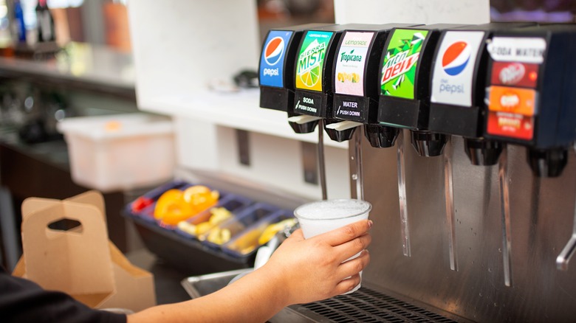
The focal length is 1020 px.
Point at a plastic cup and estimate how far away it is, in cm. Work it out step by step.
Pixel: (331, 217)
Edge pixels: (294, 214), (367, 218)
Size in the image = √((367 - 294)² + (218 - 214)²) = 73 px
True size ≈ 10.2 cm
Distance from the camera = focal length × true size / size in the image = 1020 × 10.2 / 73 = 142.5 cm
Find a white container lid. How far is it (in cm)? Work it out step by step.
Pixel: (116, 126)
Edge pixels: (57, 127), (172, 124)
Size in the image = √((172 - 57)² + (127 - 124)²) = 115 px
True size ≈ 28.4 cm
Distance from the camera = focal length × true size / size in the image = 1020 × 28.4 / 115 = 251.9 cm
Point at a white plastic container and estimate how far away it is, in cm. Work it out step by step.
Pixel: (120, 150)
Edge pixels: (68, 149), (174, 152)
Size in the image = √((174 - 68)² + (152 - 149)²) = 106 px
True size ≈ 25.8 cm
Distance from the camera = focal length × true size / size in the image = 1020 × 25.8 / 106 = 248.3 cm
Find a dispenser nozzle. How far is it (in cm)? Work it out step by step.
Pixel: (547, 161)
Edge pixels: (528, 162), (567, 160)
Size in the image = √((567 - 528)² + (162 - 160)²) = 39 px
True size ≈ 4.6 cm
Distance from the camera = focal length × true size / size in the image = 1020 × 4.6 / 39 = 120.3 cm
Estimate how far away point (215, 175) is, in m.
2.210
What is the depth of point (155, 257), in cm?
204.0
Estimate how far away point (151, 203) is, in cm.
208.5
